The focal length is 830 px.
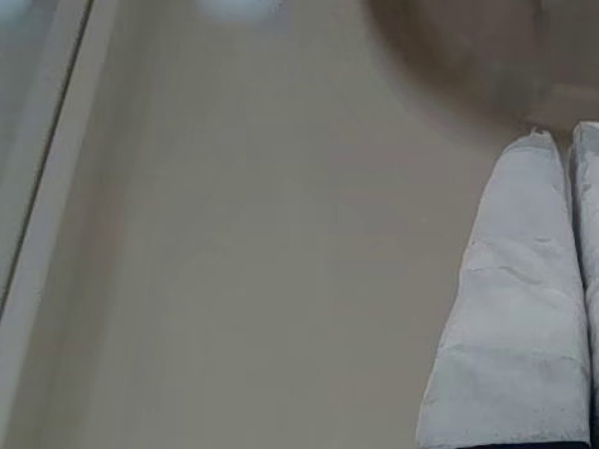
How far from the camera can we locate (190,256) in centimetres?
43.7

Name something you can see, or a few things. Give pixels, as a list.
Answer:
- lid (514,3)

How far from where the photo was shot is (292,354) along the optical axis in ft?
1.291

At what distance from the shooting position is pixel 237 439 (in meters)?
0.378

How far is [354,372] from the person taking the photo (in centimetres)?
38.3

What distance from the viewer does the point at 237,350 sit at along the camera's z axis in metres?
0.401
